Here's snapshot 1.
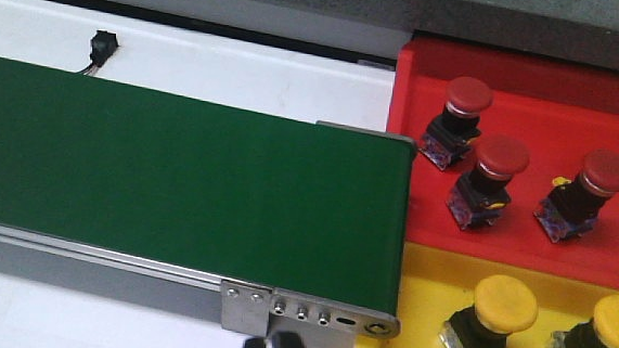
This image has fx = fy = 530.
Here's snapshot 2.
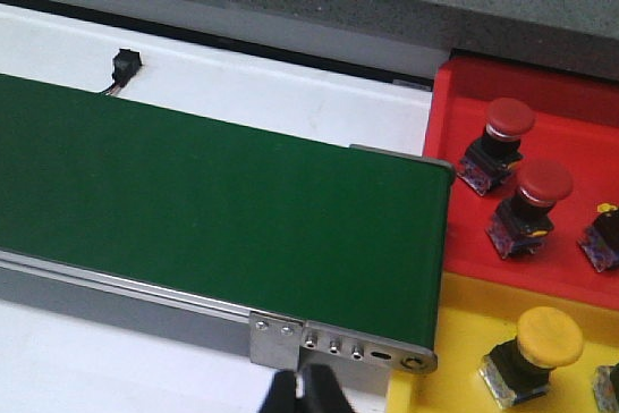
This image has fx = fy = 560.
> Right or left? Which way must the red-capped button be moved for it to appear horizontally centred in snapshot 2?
left
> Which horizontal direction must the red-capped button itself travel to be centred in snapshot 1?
left
